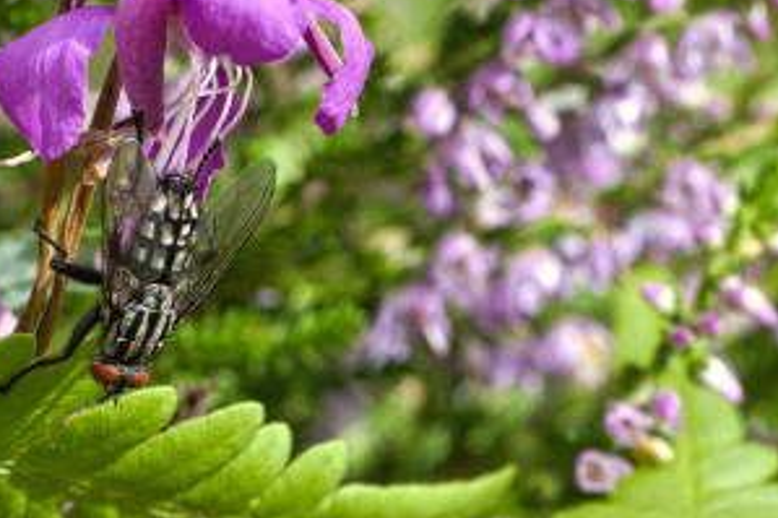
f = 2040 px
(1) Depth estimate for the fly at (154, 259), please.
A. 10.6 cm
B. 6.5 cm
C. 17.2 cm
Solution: A
